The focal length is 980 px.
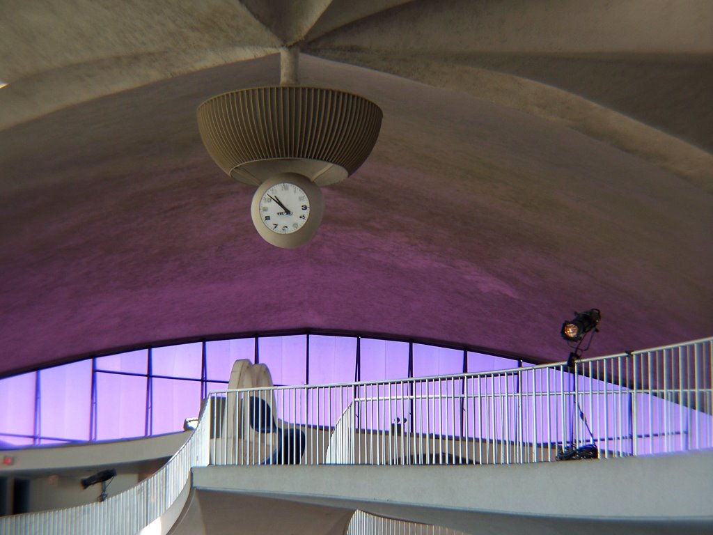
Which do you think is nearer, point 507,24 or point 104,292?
point 507,24

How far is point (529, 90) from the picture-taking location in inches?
534

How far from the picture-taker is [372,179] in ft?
69.7

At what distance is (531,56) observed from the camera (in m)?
13.4

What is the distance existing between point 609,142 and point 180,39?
245 inches

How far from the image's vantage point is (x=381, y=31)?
13.3 m

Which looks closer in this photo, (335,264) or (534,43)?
(534,43)

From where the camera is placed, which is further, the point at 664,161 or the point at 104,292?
the point at 104,292

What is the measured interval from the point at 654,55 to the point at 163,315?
18.6 metres

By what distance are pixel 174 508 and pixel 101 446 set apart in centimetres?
1135

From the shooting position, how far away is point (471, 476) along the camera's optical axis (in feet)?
40.9

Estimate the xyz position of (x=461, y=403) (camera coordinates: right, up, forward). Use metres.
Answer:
(3.14, -4.05, 29.08)

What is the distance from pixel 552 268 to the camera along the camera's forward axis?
22.6m

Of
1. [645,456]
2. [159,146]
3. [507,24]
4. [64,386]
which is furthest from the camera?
[64,386]

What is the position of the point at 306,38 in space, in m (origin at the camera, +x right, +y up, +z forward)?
(-0.68, 3.10, 13.21)

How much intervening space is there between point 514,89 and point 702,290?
7845 mm

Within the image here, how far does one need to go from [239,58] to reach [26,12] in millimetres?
2833

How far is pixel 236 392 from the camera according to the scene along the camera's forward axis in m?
16.9

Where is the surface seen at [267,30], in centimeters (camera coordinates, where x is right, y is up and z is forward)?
(-117, 311, 1281)

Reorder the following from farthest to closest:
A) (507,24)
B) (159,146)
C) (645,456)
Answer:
1. (159,146)
2. (507,24)
3. (645,456)

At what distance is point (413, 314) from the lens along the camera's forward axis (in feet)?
93.7

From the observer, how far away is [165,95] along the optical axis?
16219 millimetres

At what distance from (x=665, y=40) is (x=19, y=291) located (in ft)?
54.4
